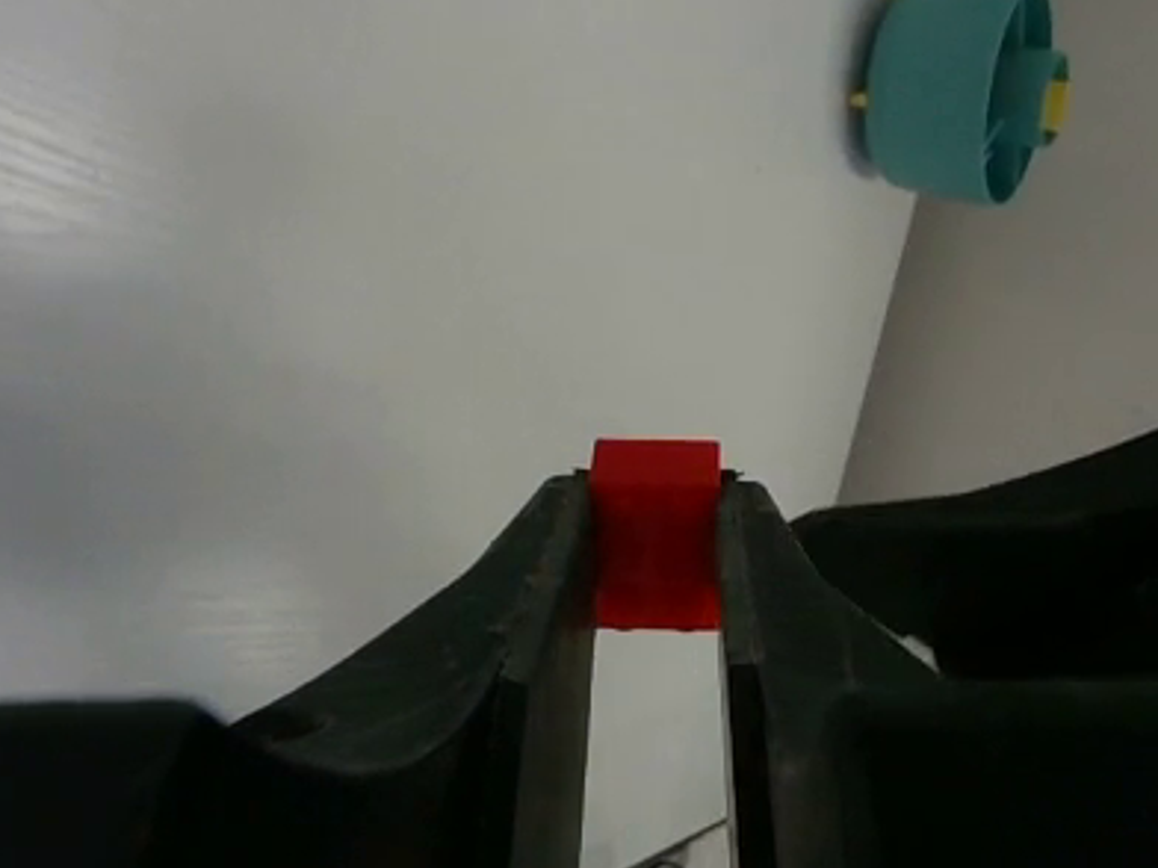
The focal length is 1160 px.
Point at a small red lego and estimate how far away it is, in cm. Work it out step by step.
Position in the image: (654, 565)
Edge pixels: (654, 441), (654, 630)
Span in the image = 630 − 441 = 189 px
Actual span ≈ 2.5 cm
Depth = focal length × actual span ÷ span in the image = 1160 × 2.5 ÷ 189 = 15.3 cm
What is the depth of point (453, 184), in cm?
44.5
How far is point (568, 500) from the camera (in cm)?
13.0
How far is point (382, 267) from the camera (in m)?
0.42
